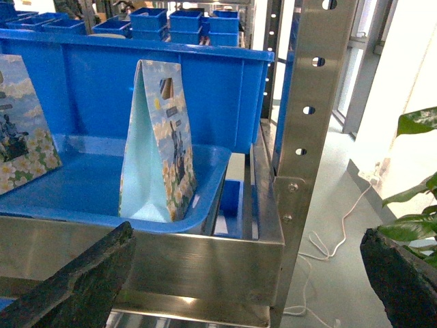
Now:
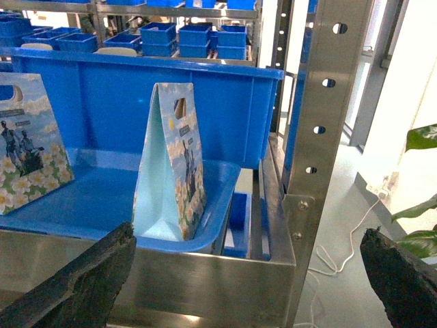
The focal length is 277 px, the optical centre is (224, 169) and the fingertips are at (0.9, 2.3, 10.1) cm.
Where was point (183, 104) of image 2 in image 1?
[170, 85]
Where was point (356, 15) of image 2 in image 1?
out of view
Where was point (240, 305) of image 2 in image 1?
[231, 285]
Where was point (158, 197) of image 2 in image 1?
[146, 179]
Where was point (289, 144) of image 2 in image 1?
[279, 126]
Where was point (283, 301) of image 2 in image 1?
[272, 279]
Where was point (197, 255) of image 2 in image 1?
[186, 236]
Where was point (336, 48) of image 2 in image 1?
[325, 24]
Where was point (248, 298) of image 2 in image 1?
[239, 278]
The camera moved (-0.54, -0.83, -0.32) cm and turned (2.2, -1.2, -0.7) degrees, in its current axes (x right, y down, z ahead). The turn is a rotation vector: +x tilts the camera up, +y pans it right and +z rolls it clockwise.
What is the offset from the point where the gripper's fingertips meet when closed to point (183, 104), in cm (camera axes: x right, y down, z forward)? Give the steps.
Match in image 1: (170, 85)
Lens distortion: small
With the camera's turn undone = (170, 85) rotated by (-2.2, 1.2, 0.7) degrees = (177, 96)
Parallax in y = 96 - 104 = -8 px, too small to triangulate
Estimated depth: about 28.6 cm
Right of the camera = (x - centre x) * depth / focal length = (183 - 224) * 28.6 / 277 = -4.2 cm
Down from the camera = (y - centre y) * depth / focal length = (104 - 169) * 28.6 / 277 = -6.7 cm
Offset = (right, down, depth) - fingertips = (-4.2, -6.7, 28.6) - (0.9, 2.3, 10.1) = (-5.1, -9.0, 18.5) cm
Would the fingertips close on that exact spot? no
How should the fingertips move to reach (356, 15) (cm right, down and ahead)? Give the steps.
Match in image 1: out of view, so can't triangulate
Estimated depth: about 25.2 cm
Right of the camera: about 12.1 cm
Down from the camera: about -14.2 cm
Offset = (right, down, depth) - fingertips = (12.1, -14.2, 25.2) - (0.9, 2.3, 10.1) = (11.2, -16.5, 15.1) cm
Would the fingertips close on that exact spot? no
